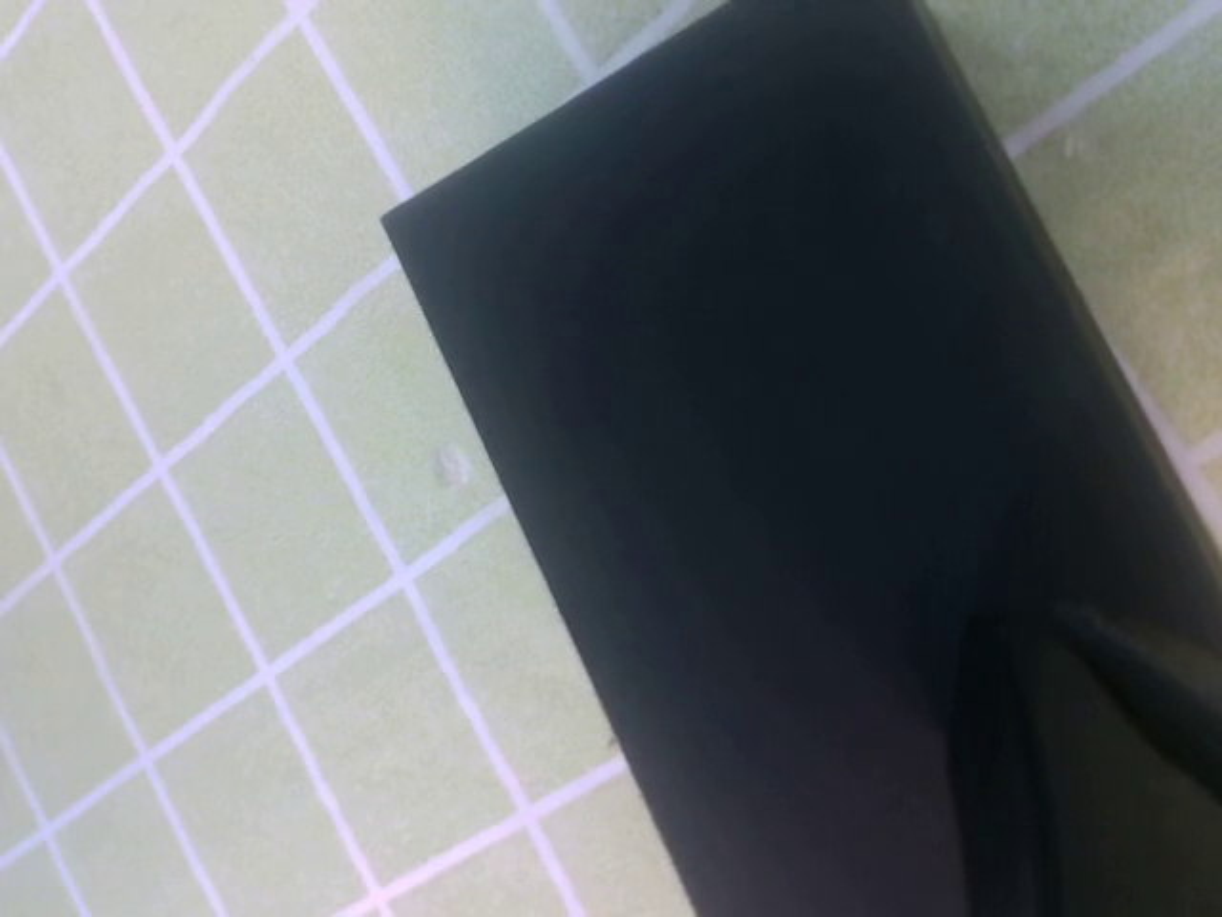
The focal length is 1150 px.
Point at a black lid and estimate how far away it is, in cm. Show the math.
Position in the image: (764, 383)
Edges: (559, 604), (1097, 334)
Apparent span = √((1097 - 559)² + (604 - 334)²) = 602 px
Real span ≈ 7.1 cm
Distance from the camera = focal length · real span / apparent span = 1150 · 7.1 / 602 = 13.6 cm
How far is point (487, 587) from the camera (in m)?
0.202
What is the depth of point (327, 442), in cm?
21.5
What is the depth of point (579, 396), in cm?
14.9
